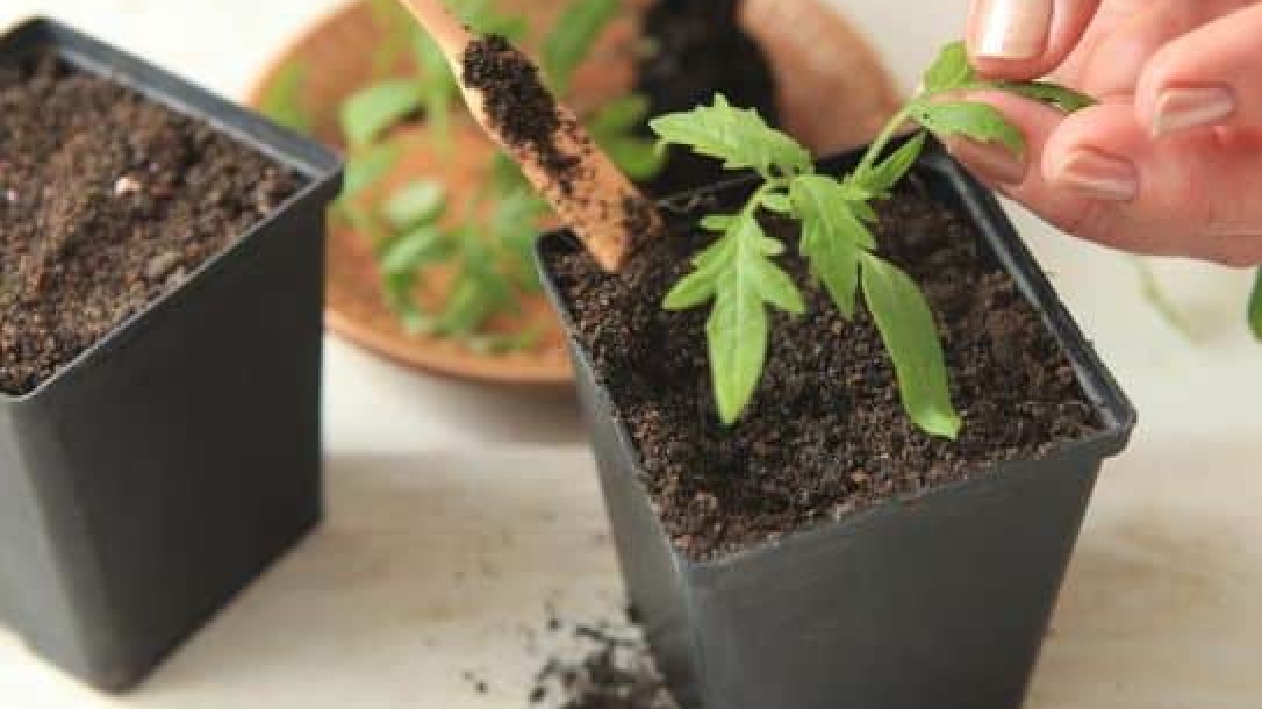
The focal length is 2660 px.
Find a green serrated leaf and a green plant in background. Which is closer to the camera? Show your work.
Green serrated leaf: pixel (737, 308), depth: about 39.7 cm
Green plant in background: pixel (435, 98), depth: about 58.8 cm
Compare the depths: 39.7 < 58.8
Answer: green serrated leaf
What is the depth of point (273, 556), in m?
0.52
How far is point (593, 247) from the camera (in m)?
0.45
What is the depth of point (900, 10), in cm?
65.9
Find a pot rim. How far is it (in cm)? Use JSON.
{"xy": [1019, 273], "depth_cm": 45.1}
